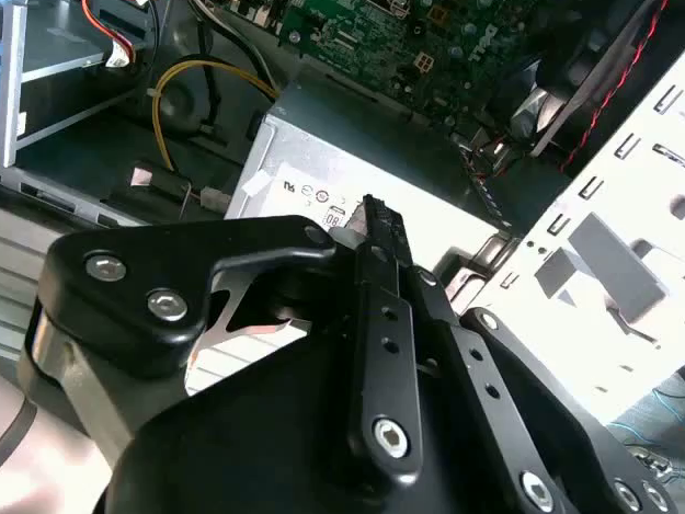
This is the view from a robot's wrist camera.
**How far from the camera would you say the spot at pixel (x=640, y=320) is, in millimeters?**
269

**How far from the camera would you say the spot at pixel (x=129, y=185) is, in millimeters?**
222

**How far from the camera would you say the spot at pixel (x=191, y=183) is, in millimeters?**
225

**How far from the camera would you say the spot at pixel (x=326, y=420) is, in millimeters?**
73

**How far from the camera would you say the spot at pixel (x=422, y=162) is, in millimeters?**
260

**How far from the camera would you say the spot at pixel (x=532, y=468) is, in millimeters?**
70

